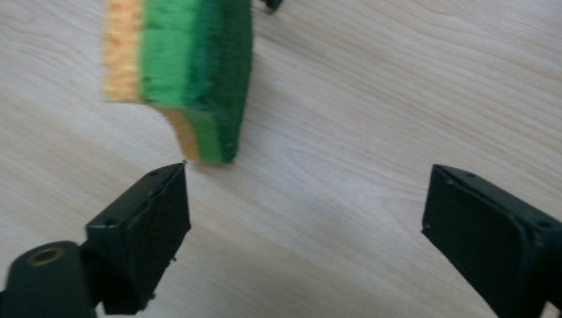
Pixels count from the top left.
Question: Tell me how far into the scene pixel 406,48 sits, measured from the camera. (in centimeters) Tell me briefly.
Answer: It's 17.8 centimeters away.

Question: Given 7 centimeters, is pixel 407,221 nearer the camera than that?
Answer: no

Question: Guess how far pixel 52,192 is from the lens. (in centimeters) Tell me briefly.
Answer: 15.2 centimeters from the camera.

Question: Say the depth of pixel 194,32. (in centimeters) Tell me briefly.
Answer: Somewhere near 6.7 centimeters.

